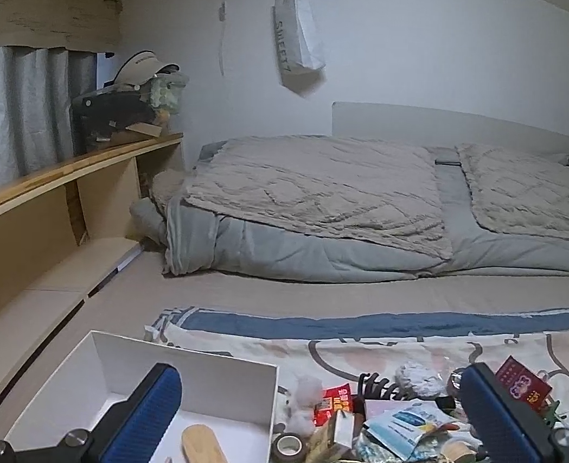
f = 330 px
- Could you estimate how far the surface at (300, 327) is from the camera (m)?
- It's roughly 0.534m from the lens.
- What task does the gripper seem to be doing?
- Probably sorting small items into a box
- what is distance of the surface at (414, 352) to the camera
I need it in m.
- Depth: 0.440m.
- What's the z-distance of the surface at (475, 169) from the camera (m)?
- The camera is 0.859m from the surface at (475, 169).
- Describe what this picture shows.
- Two blue gripper fingers are over a white open box and a pile of mixed small items on a patterned cloth, with a grey sofa and a wooden shelf behind.
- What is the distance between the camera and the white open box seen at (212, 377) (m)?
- It's 0.348m away.
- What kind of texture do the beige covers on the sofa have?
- A quilted texture
